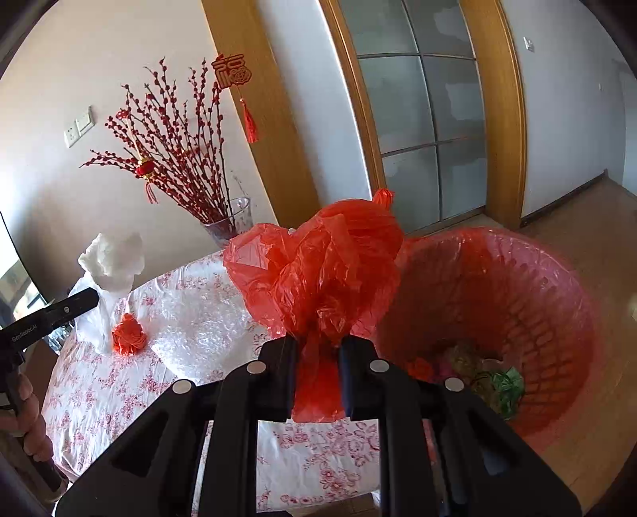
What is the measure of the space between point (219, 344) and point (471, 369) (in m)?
0.373

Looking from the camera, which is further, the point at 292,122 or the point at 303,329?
the point at 292,122

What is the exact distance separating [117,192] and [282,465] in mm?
957

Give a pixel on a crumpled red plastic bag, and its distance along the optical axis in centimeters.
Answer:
(319, 262), 9.6 centimeters

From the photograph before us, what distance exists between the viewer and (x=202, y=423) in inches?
2.37

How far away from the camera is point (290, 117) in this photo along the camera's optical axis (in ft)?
2.183

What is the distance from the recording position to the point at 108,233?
712 mm

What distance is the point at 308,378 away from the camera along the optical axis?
9.3 cm

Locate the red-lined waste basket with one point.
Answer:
[557, 286]

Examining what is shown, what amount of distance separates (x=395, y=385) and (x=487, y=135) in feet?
5.388

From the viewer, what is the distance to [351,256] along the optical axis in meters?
0.096

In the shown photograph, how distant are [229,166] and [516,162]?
1.453 metres

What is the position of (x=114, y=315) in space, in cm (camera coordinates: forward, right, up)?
(36.4, -41.6, -11.6)

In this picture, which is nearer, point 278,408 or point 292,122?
point 278,408

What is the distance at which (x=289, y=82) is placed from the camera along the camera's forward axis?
0.617 m

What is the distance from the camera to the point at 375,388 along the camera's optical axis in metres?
0.070

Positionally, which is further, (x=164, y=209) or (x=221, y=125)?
(x=164, y=209)

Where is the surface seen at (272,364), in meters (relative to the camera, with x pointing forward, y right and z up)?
(0.081, -0.016, -0.038)

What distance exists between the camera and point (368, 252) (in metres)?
0.112
